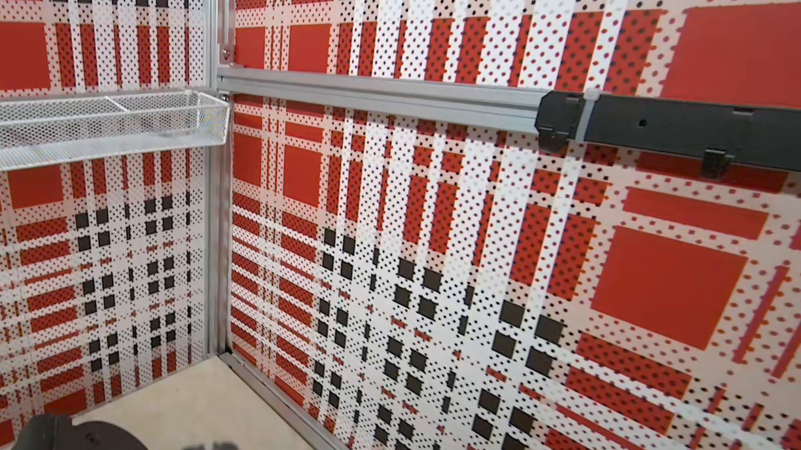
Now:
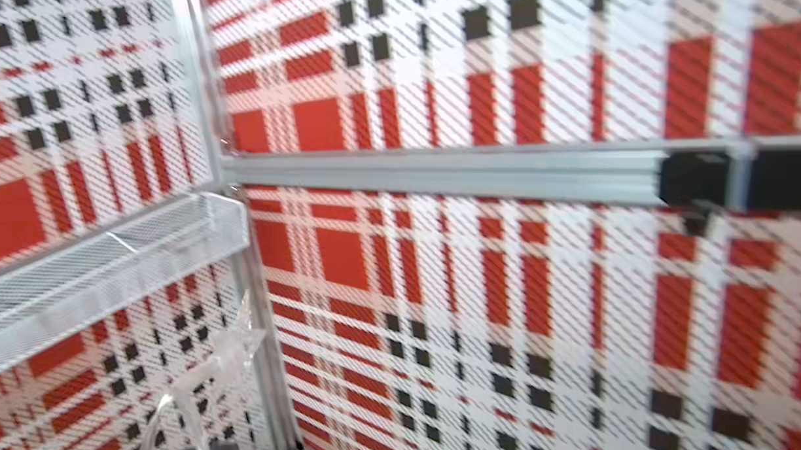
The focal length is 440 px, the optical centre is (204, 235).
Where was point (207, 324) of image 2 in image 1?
[173, 217]
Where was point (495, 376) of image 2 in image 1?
[398, 288]
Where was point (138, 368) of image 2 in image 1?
[105, 233]
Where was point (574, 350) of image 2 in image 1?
[459, 267]
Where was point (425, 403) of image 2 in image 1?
[339, 311]
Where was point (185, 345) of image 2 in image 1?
[150, 227]
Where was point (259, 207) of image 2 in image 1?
[242, 121]
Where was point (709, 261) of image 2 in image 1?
[563, 195]
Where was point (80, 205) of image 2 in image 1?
[85, 67]
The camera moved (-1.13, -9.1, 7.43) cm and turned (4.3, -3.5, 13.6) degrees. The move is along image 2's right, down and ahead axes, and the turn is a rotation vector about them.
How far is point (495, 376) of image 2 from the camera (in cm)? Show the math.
Same point in image 1: (398, 288)
Lens distortion: small, but non-square pixels can throw off triangulation
Depth ≈ 42.9 cm
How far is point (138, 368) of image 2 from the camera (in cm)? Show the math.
Same point in image 1: (105, 233)
Lens distortion: small, but non-square pixels can throw off triangulation
Depth ≈ 60.1 cm
